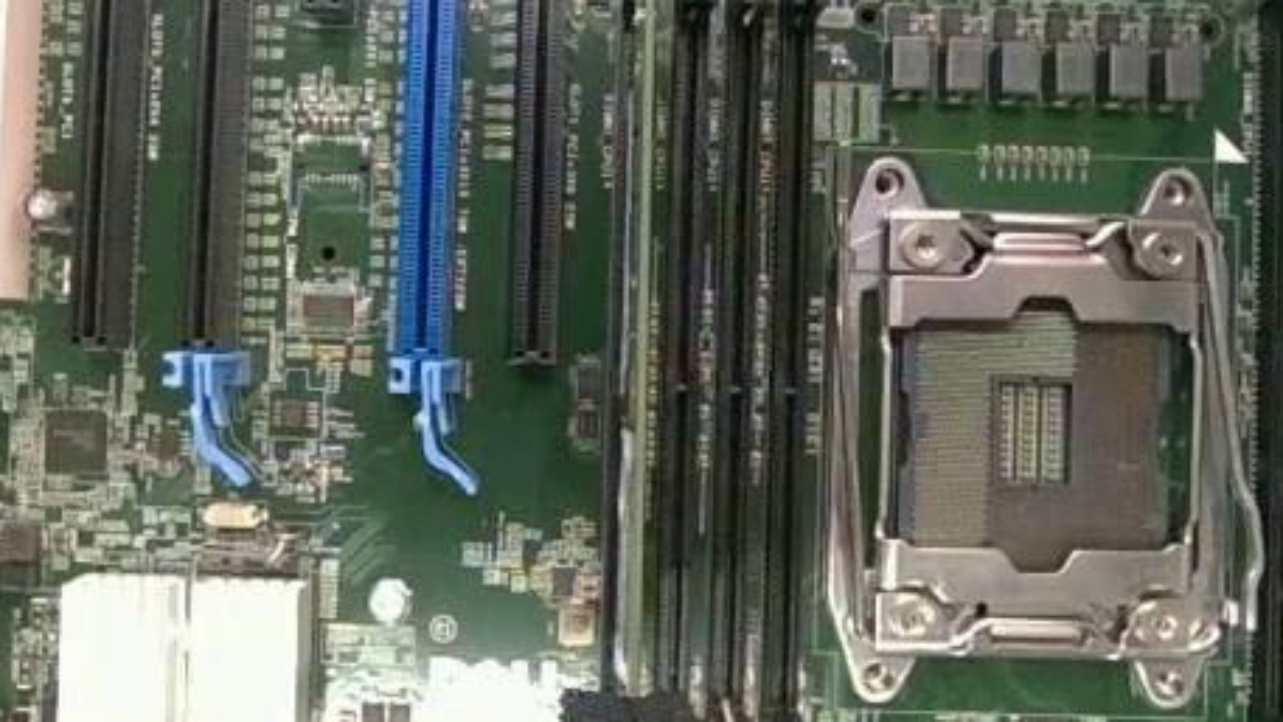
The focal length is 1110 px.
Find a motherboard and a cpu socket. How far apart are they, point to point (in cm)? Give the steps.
Motherboard: at (694, 178), depth ≈ 21.5 cm
Cpu socket: at (1037, 470), depth ≈ 21.2 cm
Offset across the image ≈ 8.7 cm
Depth offset = 21.5 - 21.2 = 0.3 cm
Total distance = sqrt(offset across the image^2 + depth offset^2) = sqrt(8.7^2 + 0.3^2) = 8.7 cm
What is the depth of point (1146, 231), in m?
0.211
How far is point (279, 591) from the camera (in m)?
0.206
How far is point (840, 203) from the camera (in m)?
0.210
